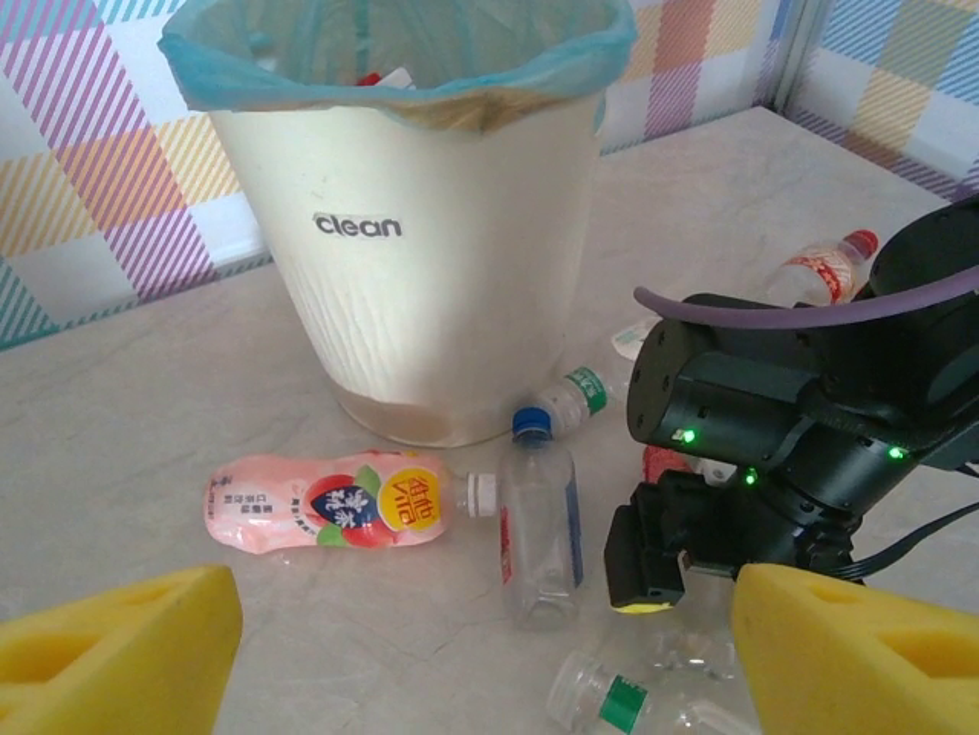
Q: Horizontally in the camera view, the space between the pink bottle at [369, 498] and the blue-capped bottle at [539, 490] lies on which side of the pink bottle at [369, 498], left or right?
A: right
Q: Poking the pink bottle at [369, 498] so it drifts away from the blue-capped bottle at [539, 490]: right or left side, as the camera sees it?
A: right
